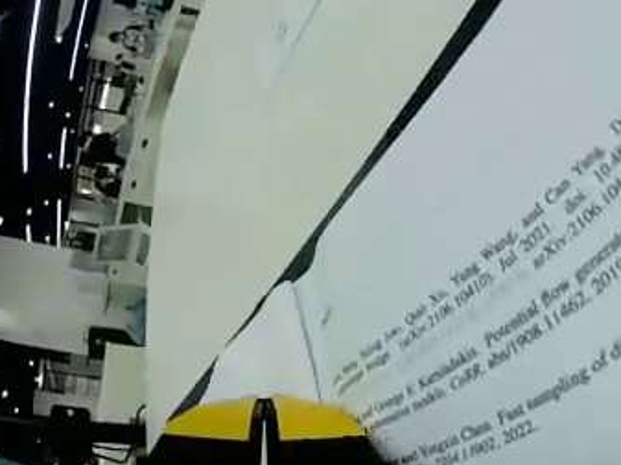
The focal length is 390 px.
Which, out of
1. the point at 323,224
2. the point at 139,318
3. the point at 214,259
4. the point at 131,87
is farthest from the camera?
the point at 131,87

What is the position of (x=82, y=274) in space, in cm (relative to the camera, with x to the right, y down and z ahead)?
(-215.1, 40.4, 322.3)

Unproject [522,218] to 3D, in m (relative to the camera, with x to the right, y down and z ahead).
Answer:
(0.040, -0.002, 0.066)

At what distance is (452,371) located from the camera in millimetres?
73

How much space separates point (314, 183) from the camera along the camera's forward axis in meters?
0.159

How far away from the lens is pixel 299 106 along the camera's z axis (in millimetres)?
186

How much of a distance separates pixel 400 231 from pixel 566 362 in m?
0.053

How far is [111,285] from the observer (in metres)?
3.330

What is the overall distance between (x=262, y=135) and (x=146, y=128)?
236.3 cm

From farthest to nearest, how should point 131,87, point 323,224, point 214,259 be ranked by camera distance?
point 131,87
point 214,259
point 323,224

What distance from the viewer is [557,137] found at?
6.1 centimetres

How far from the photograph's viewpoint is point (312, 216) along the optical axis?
156 mm

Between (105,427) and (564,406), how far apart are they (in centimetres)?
60.2

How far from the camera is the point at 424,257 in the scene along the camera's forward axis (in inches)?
3.43

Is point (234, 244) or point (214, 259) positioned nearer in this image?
point (234, 244)

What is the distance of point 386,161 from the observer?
0.354 feet

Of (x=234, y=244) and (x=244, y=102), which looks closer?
(x=234, y=244)

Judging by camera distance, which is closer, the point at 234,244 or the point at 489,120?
the point at 489,120

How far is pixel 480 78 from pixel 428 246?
0.041m

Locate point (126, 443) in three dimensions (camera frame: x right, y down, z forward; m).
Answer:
(-0.275, 0.333, 0.491)

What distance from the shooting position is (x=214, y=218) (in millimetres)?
288

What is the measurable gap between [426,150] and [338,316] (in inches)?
2.08

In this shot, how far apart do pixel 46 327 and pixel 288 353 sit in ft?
14.695
